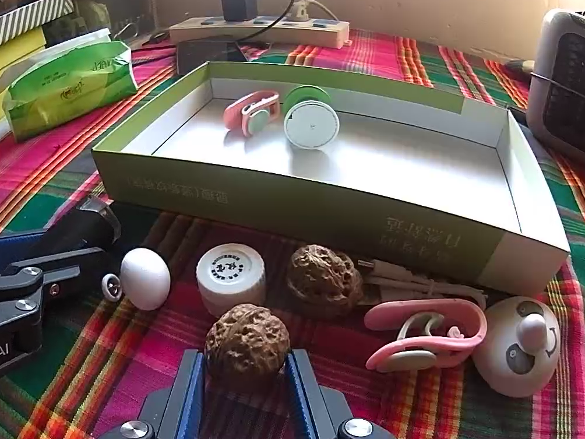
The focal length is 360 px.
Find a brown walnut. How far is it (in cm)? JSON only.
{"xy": [247, 346], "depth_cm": 11.1}
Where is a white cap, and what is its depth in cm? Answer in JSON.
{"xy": [231, 277], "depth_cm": 13.6}
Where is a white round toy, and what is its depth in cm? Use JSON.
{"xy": [518, 346], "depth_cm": 10.3}
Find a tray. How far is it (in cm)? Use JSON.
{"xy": [302, 215], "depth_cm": 15.2}
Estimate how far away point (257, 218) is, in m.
0.165
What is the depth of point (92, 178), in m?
0.226
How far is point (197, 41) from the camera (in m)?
0.403
